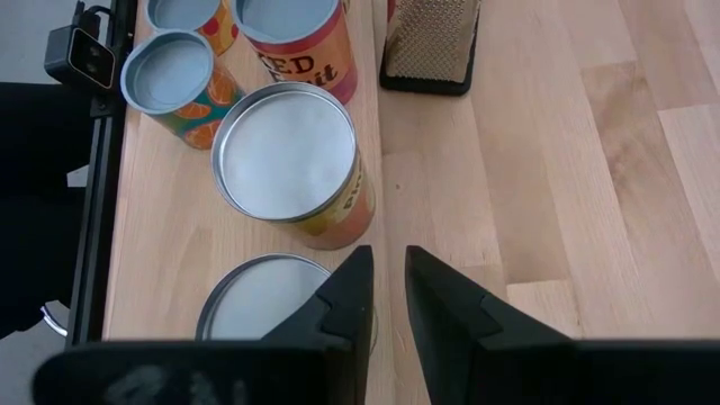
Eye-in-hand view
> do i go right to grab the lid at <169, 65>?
no
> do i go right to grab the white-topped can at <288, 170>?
no
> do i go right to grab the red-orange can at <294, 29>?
no
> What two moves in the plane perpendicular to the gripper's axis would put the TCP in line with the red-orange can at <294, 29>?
left: 1.9 inches, up: 3.0 inches
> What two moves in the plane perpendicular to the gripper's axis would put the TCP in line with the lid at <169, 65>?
left: 5.5 inches, up: 2.2 inches
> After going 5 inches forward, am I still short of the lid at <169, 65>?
yes
